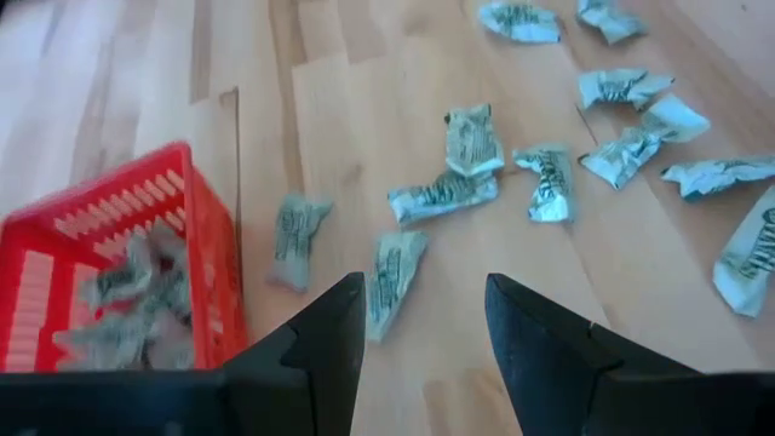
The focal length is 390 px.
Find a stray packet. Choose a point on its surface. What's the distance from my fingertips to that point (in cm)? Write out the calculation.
Where the fingertips would meet: pixel (427, 291), depth ~ 11.0 cm
Stray packet: pixel (673, 125), depth ~ 19.5 cm
Forward = object depth - fingertip depth = 19.5 - 11.0 = 8.5 cm
Right of the fingertips ~ 13.2 cm
Down from the fingertips ~ -6.8 cm
Straight-line distance = sqrt(forward**2 + right**2 + down**2) = sqrt(8.5**2 + 13.2**2 + (-6.8)**2) = 17.1 cm
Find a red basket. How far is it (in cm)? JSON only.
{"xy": [65, 235], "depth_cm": 21.9}
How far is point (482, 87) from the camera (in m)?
0.245
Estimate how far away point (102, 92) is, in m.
0.334
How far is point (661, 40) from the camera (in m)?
0.231
